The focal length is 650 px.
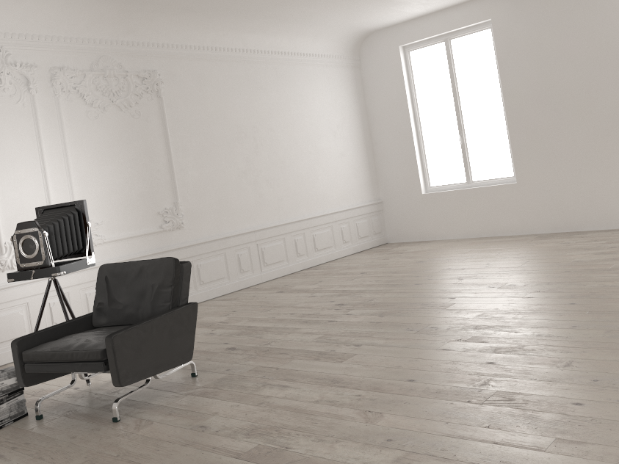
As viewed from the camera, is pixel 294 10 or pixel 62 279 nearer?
pixel 62 279

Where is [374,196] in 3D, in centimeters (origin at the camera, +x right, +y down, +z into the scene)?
(119, -65, 1180)

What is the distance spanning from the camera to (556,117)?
31.4 ft

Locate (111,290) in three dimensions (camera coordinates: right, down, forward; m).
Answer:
(-1.58, 0.46, 5.27)

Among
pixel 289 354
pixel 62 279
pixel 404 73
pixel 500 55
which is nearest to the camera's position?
pixel 289 354

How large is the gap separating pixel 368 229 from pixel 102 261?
17.1 feet

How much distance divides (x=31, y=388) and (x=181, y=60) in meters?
4.76

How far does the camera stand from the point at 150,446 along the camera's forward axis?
154 inches

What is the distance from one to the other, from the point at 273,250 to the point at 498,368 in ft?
19.0

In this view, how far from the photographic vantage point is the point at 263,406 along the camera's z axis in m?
4.29

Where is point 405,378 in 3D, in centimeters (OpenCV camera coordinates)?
(64, 96, 437)

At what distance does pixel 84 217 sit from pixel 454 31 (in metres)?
7.25

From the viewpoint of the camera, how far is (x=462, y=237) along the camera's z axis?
35.9 ft

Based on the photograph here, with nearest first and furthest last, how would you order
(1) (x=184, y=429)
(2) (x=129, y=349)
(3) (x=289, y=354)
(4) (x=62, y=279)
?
(1) (x=184, y=429) → (2) (x=129, y=349) → (3) (x=289, y=354) → (4) (x=62, y=279)

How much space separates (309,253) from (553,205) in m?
3.82

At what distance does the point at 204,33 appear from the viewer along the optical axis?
8892mm

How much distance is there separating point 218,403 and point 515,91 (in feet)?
24.3

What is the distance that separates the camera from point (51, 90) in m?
7.29

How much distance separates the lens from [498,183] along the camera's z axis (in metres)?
10.5

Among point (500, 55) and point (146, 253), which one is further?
point (500, 55)

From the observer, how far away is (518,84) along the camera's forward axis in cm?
986

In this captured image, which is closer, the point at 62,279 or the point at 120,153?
the point at 62,279

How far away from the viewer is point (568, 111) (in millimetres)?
9447
